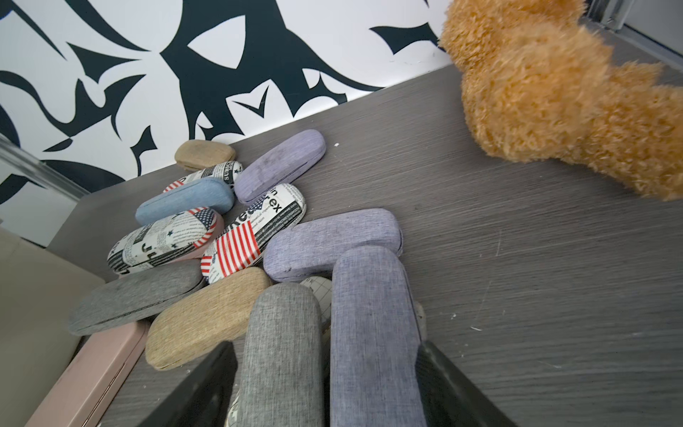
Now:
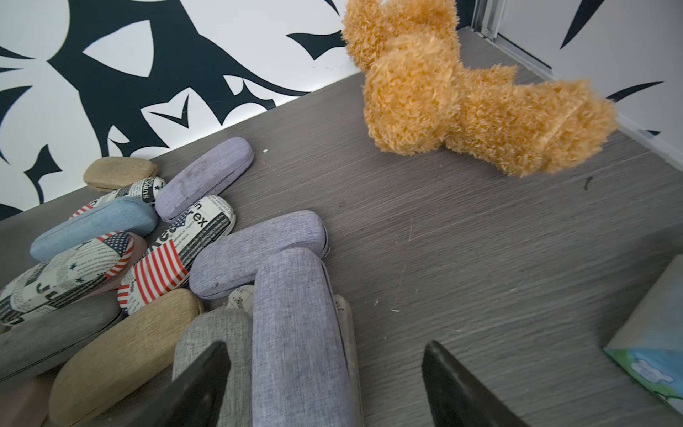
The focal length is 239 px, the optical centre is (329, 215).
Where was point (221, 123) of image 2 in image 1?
[293, 114]
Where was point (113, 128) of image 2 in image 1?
[201, 114]
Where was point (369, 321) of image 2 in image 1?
[443, 334]
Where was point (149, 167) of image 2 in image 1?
[229, 152]
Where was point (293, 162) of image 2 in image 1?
[364, 158]
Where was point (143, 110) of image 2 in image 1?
[228, 99]
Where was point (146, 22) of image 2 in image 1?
[242, 17]
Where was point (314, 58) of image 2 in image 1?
[394, 52]
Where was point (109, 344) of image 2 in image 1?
[194, 306]
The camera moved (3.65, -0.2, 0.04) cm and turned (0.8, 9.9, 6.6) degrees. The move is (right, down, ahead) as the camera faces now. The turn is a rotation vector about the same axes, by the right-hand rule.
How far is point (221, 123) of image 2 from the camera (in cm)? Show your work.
Match in image 1: (293, 114)
Lens distortion: small, but non-square pixels can throw off triangulation
Estimated depth ≈ 49.1 cm
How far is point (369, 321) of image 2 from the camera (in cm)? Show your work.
Match in image 1: (443, 334)
Lens distortion: small, but non-square pixels can throw off triangulation
Estimated depth ≈ 22.0 cm
